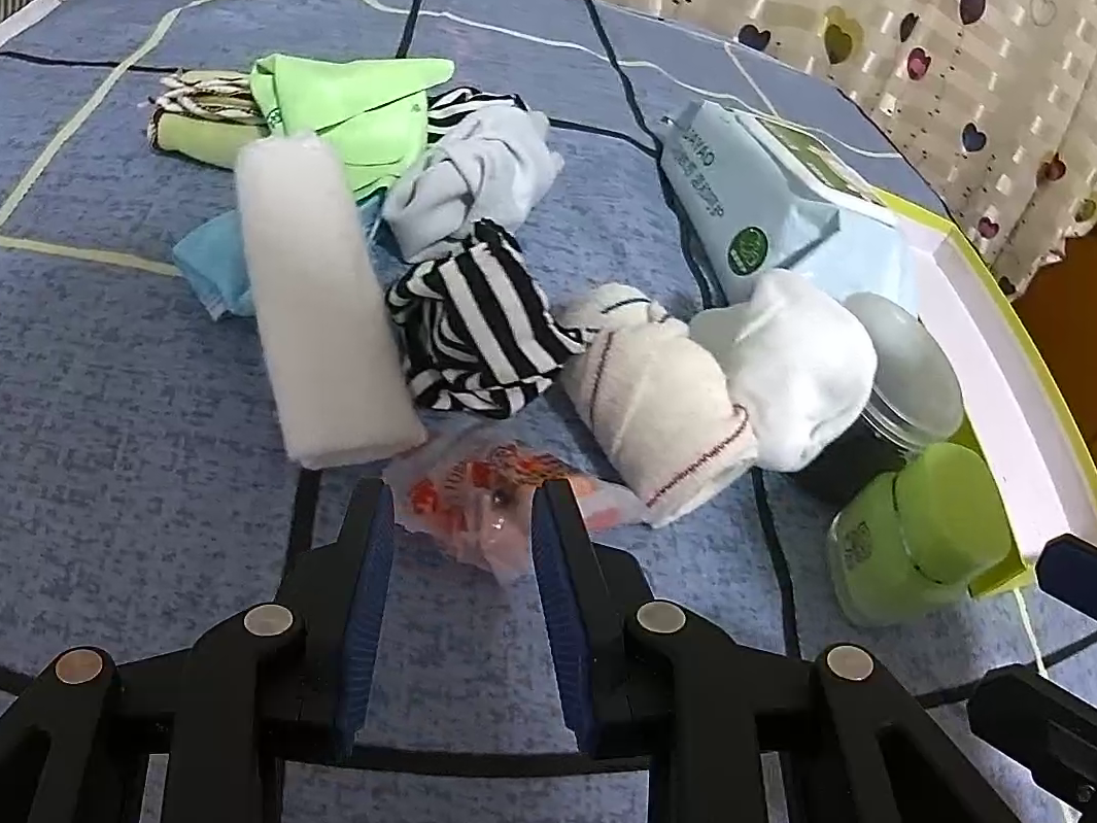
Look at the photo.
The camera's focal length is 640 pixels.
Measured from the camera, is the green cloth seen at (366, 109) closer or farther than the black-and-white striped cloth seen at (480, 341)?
farther
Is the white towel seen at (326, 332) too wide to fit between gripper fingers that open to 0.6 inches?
yep
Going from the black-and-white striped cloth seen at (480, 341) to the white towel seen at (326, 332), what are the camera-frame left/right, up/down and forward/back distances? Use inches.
1.7 inches to the left, 0.1 inches up, 0.3 inches forward
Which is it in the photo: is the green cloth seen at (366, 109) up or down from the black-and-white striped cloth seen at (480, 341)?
up
